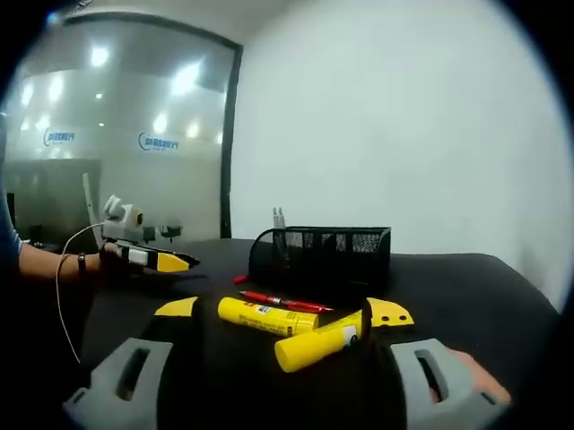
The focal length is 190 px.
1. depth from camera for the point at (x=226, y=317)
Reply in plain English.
18.4 cm.
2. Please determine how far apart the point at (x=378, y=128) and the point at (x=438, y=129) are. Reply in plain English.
Roughly 20.8 cm.
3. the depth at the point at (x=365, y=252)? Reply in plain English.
I'd say 27.3 cm.
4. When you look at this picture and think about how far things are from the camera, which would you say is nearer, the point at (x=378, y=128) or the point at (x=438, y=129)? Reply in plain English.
The closer one is the point at (x=438, y=129).
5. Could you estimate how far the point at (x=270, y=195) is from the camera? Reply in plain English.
86.6 cm, roughly.
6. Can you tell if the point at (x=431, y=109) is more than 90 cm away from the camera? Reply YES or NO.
NO
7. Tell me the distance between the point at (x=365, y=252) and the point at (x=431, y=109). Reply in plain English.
I get 51.7 cm.
